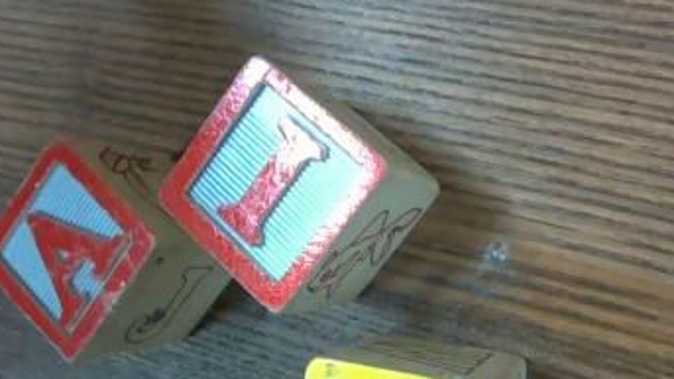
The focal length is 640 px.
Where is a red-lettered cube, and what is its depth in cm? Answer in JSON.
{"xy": [109, 277], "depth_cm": 10.7}
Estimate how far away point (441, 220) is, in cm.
12.1
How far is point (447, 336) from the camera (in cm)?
12.0
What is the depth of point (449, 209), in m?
0.121
